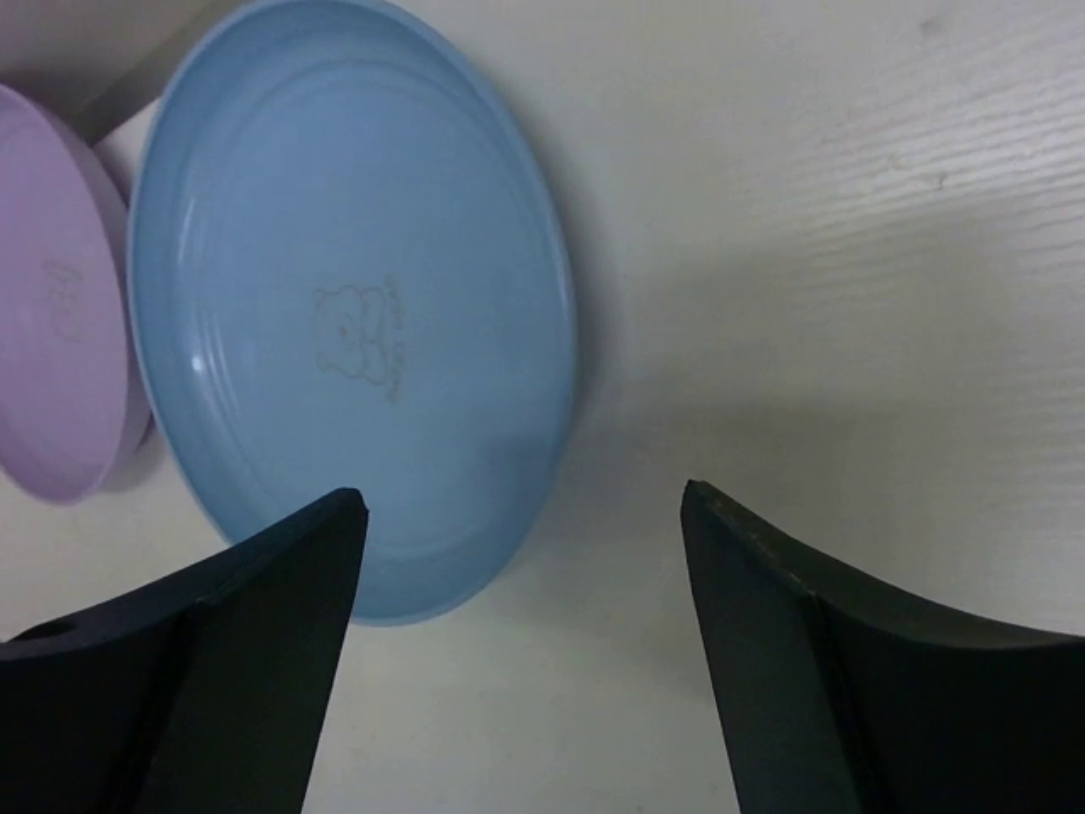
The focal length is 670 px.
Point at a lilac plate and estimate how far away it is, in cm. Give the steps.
Location: (73, 402)
Endpoints: (74, 136), (74, 501)
Size in pixels = 501 - 136 = 365 px
Physical size ≈ 17.5 cm
Depth = focal length · physical size / size in pixels = 670 · 17.5 / 365 = 32.1 cm
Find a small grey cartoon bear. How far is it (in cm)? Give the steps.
Location: (351, 314)
Endpoints: (350, 287), (350, 377)
Size in pixels = 377 - 287 = 90 px
Physical size ≈ 3.1 cm
Depth = focal length · physical size / size in pixels = 670 · 3.1 / 90 = 23.1 cm
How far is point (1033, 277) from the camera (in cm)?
13.5
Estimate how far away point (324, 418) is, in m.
0.25
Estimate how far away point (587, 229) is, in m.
0.18
